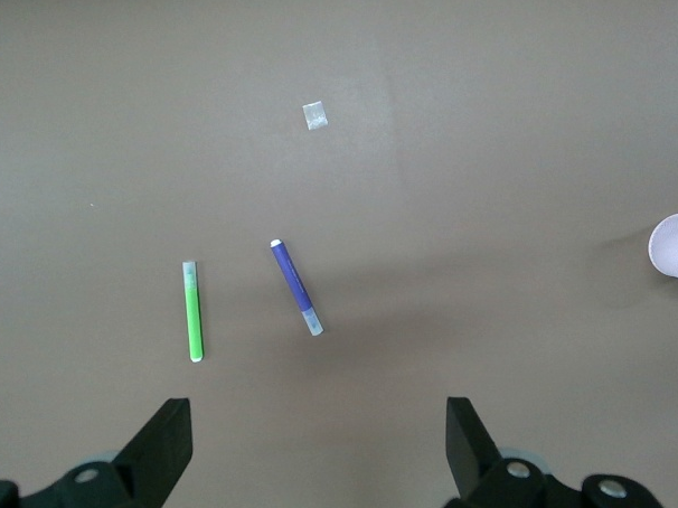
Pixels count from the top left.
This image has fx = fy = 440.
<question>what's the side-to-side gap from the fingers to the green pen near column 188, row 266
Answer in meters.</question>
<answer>Left: 0.19 meters</answer>
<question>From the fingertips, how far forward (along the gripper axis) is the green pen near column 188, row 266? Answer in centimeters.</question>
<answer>39 centimeters</answer>
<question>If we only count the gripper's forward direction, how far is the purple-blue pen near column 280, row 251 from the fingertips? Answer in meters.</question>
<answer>0.38 meters</answer>
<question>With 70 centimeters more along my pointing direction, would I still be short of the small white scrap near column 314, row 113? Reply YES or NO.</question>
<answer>NO</answer>
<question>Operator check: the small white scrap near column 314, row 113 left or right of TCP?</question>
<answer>Left</answer>
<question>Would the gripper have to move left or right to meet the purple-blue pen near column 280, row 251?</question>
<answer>Left</answer>
